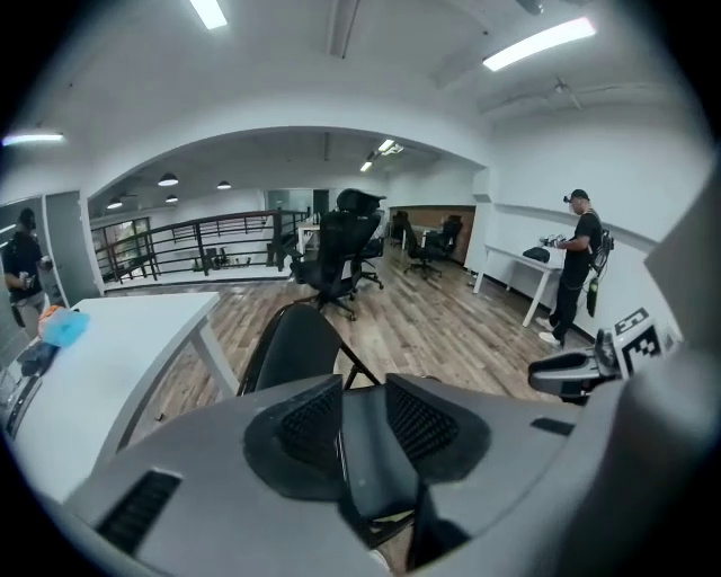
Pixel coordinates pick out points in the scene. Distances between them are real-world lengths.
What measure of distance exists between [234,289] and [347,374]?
2.10m

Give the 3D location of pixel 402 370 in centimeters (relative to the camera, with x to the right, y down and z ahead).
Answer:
(27.5, 55.8, 110.3)

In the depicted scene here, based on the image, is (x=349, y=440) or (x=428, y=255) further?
(x=428, y=255)

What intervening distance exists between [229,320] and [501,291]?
12.852 feet

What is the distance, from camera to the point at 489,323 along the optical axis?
5.331 feet

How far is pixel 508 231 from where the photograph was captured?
2434mm

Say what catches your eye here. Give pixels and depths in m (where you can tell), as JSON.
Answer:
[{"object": "person", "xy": [577, 265]}, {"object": "seat", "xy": [370, 478]}, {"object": "backrest", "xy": [295, 345], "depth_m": 0.270}]

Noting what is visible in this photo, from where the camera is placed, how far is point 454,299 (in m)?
2.15

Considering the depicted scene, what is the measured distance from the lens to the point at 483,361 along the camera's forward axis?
115.1 cm

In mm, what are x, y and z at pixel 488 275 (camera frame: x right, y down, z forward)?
(2529, -294, 2982)

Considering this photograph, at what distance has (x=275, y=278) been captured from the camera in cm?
242.4

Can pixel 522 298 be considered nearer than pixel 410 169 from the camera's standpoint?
Yes

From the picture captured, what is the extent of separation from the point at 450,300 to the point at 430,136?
252.6 centimetres

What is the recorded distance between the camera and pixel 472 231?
3.13 meters

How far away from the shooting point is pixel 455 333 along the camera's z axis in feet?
4.87

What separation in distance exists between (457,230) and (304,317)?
4097 mm

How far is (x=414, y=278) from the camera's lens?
2.76 meters

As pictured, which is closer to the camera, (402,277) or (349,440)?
(349,440)
